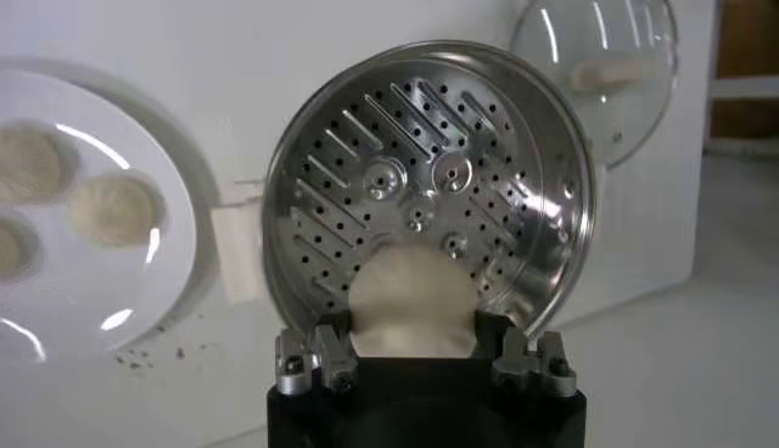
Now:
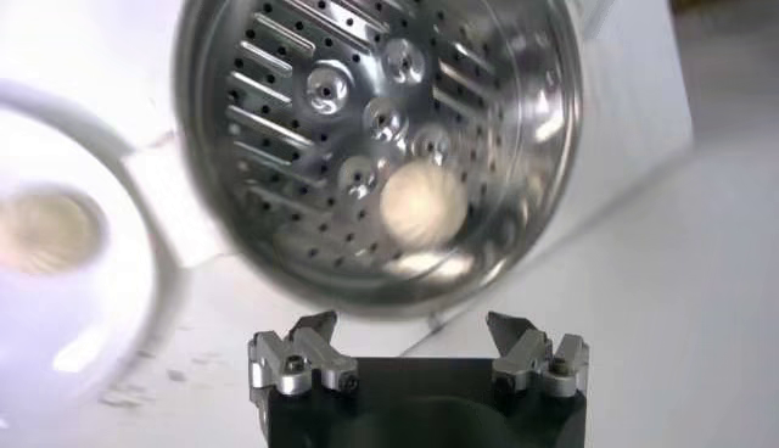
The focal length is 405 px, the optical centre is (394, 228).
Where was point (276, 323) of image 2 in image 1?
[277, 333]
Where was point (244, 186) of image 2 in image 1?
[292, 239]
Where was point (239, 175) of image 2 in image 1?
[291, 230]
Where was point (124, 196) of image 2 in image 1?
[188, 199]
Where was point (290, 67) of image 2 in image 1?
[357, 156]
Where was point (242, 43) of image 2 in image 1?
[326, 129]
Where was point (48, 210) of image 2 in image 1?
[124, 192]
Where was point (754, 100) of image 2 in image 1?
[759, 257]
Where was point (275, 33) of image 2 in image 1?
[354, 128]
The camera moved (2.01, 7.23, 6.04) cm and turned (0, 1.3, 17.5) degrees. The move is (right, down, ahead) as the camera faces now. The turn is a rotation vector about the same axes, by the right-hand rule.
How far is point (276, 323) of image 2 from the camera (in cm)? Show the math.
Same point in image 1: (277, 333)
Lens distortion: small
With the camera's turn undone = (277, 333) rotated by (0, -1.3, -17.5) degrees = (304, 366)
Parallax in y = 366 − 323 = 43 px
Pixels from centre = 366 − 228 = 138 px
Depth = (focal length × move down − pixels from centre × move ahead) ÷ parallax = (405 × 7.23 − 138 × 6.04) ÷ 43 = (2928.15 − 833.52) ÷ 43 = 2094.63 ÷ 43 = 48.7 cm
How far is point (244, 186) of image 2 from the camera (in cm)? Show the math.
Same point in image 1: (292, 239)
Lens distortion: small
With the camera's turn undone = (292, 239) rotated by (0, -1.3, -17.5) degrees = (290, 271)
Parallax in y = 271 − 186 = 85 px
Pixels from centre = 271 − 228 = 43 px
Depth = (focal length × move down − pixels from centre × move ahead) ÷ parallax = (405 × 7.23 − 43 × 6.04) ÷ 85 = (2928.15 − 259.72) ÷ 85 = 2668.43 ÷ 85 = 31.4 cm
